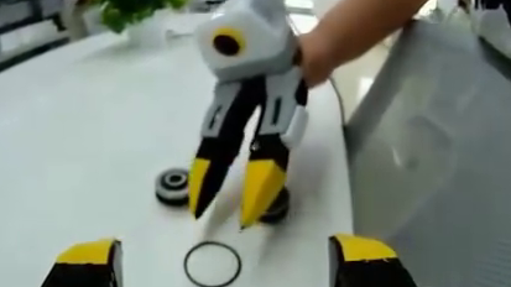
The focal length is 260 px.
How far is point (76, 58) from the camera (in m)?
0.816
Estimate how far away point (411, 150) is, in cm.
23.4
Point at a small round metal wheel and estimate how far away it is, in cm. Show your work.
Pixel: (277, 214)
Edges: (268, 224), (289, 196)
Size in the image = √((289 - 268)² + (224 - 196)²) = 35 px
Actual size ≈ 3.1 cm
Distance = focal length × actual size / size in the image = 260 × 3.1 / 35 = 23.0 cm
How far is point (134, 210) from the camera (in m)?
0.231
